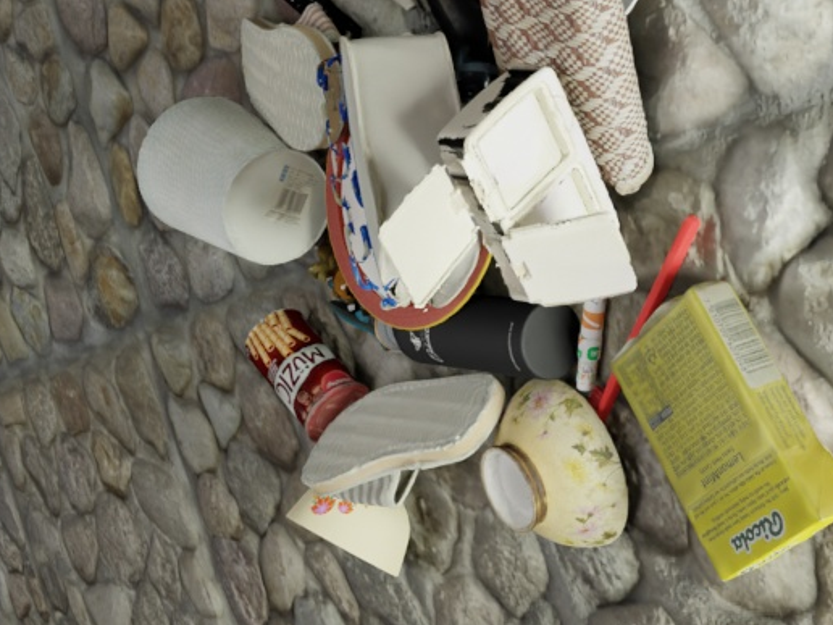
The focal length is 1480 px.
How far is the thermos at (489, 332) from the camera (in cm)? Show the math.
Edge pixels: (375, 325), (576, 356)
Physical size across the line of sight ~ 16.6 cm
Size in the image = sqrt((576 - 375)**2 + (356 - 325)**2) = 203 px
Distance = focal length * physical size / size in the image = 1480 * 16.6 / 203 = 121.0 cm
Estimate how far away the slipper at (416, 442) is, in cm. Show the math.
Edge pixels: (306, 459), (506, 401)
Physical size across the line of sight ~ 17.8 cm
Size in the image = sqrt((506 - 306)**2 + (459 - 401)**2) = 208 px
Distance = focal length * physical size / size in the image = 1480 * 17.8 / 208 = 126.7 cm
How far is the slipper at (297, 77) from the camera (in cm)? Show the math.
Edge pixels: (311, 4), (311, 152)
Physical size across the line of sight ~ 12.9 cm
Size in the image = 152 - 4 = 148 px
Distance = focal length * physical size / size in the image = 1480 * 12.9 / 148 = 129.0 cm
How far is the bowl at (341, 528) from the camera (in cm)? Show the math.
Edge pixels: (291, 506), (403, 565)
Physical size across the line of sight ~ 11.8 cm
Size in the image = sqrt((403 - 291)**2 + (565 - 506)**2) = 127 px
Distance = focal length * physical size / size in the image = 1480 * 11.8 / 127 = 137.5 cm
